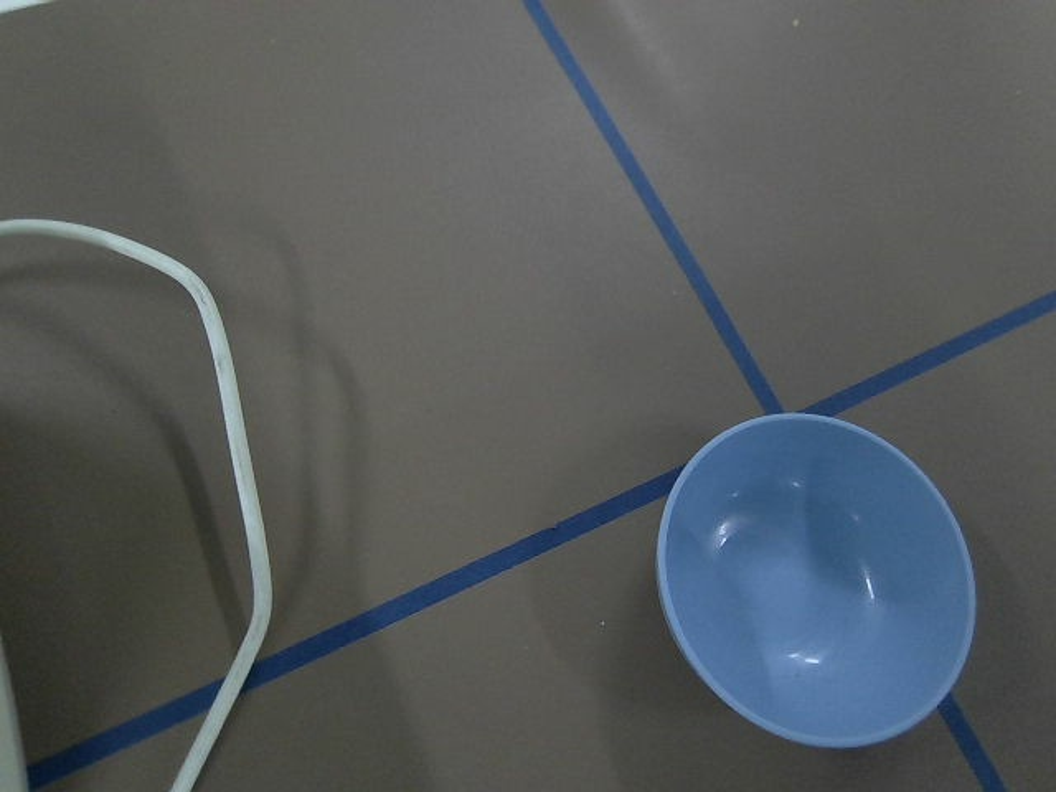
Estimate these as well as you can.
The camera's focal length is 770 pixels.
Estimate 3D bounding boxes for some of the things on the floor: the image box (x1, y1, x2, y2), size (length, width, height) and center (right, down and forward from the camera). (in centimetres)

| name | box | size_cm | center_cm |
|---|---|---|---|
| blue plastic bowl | [657, 414, 975, 747] | [11.9, 11.2, 3.8] | [11.0, 6.8, 30.5] |

